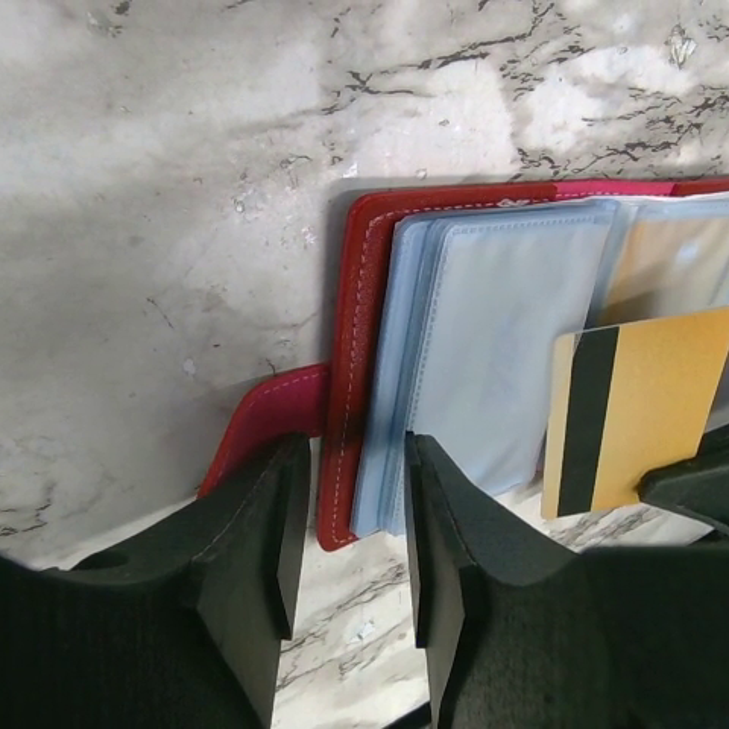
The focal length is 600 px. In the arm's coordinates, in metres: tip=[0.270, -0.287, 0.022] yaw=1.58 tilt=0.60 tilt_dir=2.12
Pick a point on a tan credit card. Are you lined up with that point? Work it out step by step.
Tan credit card: pixel (635, 386)
Spot straight below the gripper: (349, 440)
Error right in the image: about 0.091 m
Error up in the image: about -0.007 m, ignoring height (the point only appears above the landing spot because of the viewpoint)
Image right, in the arm's axes = (cos(yaw), sin(yaw)) = (cos(1.58), sin(1.58)) = (-0.009, 1.000)
Image up, in the arm's axes = (-sin(yaw), cos(yaw)) = (-1.000, -0.009)
Move = error right * image right + error up * image up = 0.091 * (-0.009, 1.000) + (-0.007) * (-1.000, -0.009) = (0.006, 0.091) m
Target = tip + move = (0.270, -0.287) + (0.006, 0.091) = (0.276, -0.196) m
Distance to move = sqrt(0.006^2 + 0.091^2) = 0.091 m
Lined up (within 0.02 m)? 0.091 >= 0.02, so no
